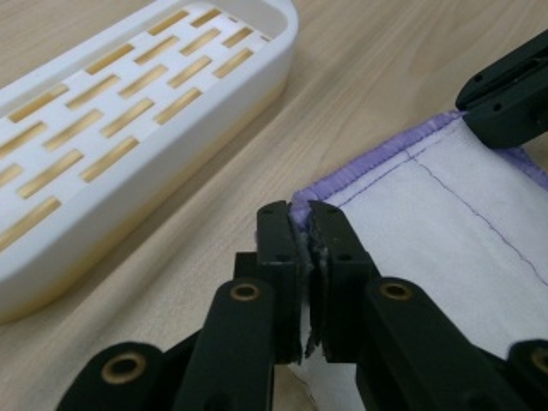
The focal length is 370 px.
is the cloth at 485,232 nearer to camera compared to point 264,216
no

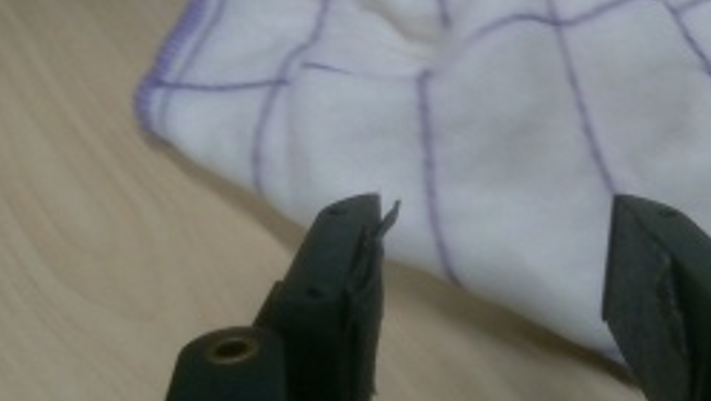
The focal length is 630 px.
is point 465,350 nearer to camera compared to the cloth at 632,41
yes

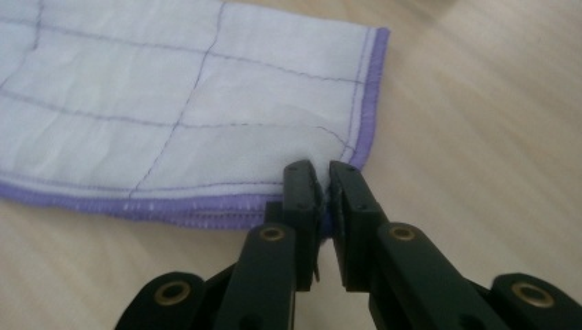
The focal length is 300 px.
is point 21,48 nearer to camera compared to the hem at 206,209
no

